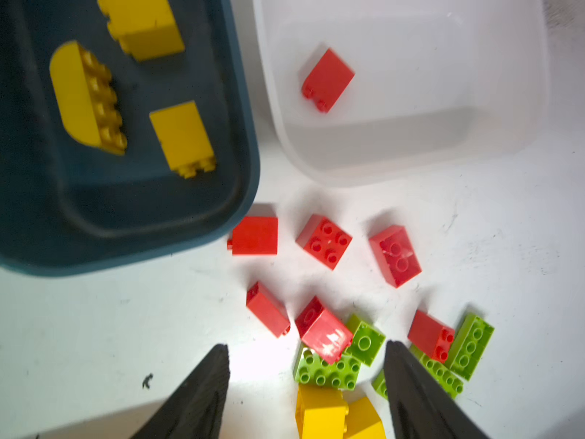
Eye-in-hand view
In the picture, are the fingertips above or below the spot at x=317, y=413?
above
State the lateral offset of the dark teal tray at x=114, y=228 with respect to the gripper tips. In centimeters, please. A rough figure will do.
left by 16
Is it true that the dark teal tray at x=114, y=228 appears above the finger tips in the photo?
yes
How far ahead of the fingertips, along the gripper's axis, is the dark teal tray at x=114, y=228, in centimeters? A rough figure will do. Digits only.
11
